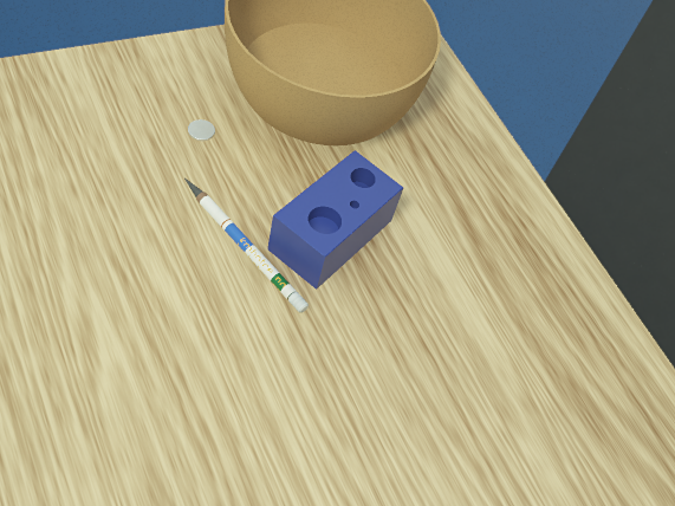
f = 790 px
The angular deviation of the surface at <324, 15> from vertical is 23 deg.
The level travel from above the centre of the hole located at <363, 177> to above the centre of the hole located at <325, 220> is 4 centimeters.
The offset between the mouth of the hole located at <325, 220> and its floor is 1 centimeter.
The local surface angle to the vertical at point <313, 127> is 13 deg.
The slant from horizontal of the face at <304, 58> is 0 deg.
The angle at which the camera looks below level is 55 deg.
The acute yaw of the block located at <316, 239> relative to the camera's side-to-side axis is 50 deg.
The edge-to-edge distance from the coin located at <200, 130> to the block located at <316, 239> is 9 centimeters.
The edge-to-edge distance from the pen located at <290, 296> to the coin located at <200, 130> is 4 centimeters.
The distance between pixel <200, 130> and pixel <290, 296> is 14 centimeters.
